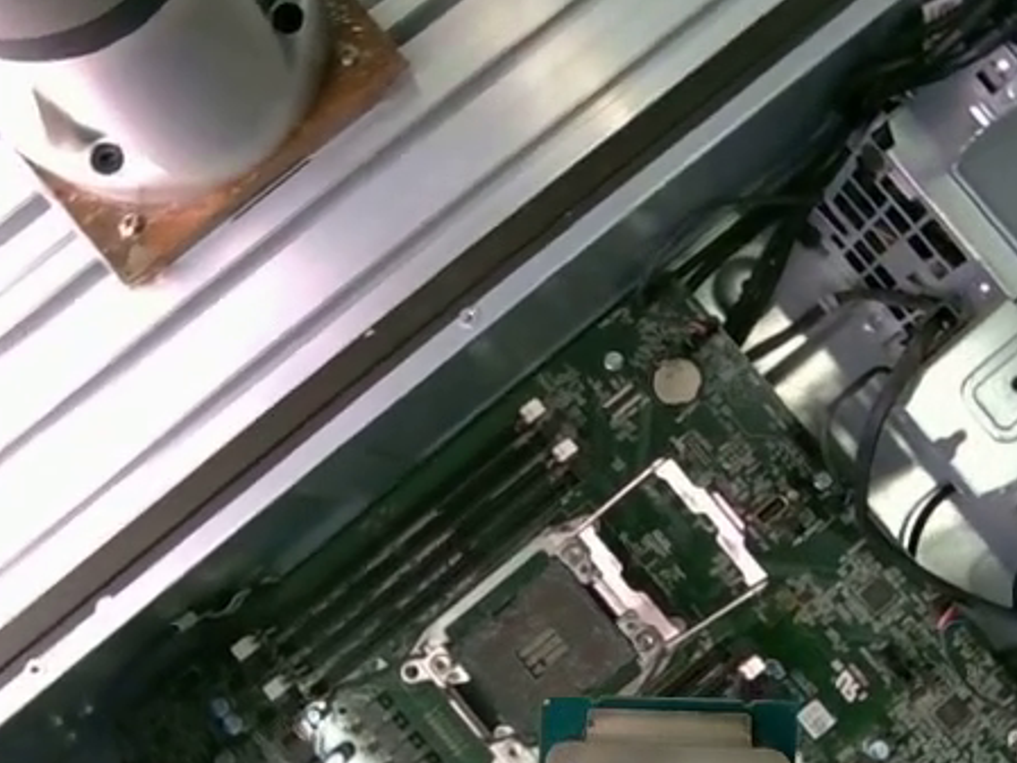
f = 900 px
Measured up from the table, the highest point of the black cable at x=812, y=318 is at 5.9 cm.
